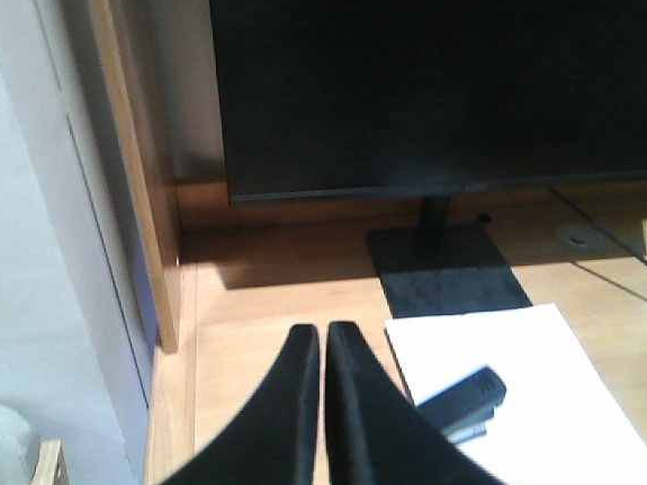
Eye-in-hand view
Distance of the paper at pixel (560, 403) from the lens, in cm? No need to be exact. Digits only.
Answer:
58
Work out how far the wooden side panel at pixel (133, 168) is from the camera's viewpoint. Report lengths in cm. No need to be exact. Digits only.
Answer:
47
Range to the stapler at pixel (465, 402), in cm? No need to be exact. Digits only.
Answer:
50
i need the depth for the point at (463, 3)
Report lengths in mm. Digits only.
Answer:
494
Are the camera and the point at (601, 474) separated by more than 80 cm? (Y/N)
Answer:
N
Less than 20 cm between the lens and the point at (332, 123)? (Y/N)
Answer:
N
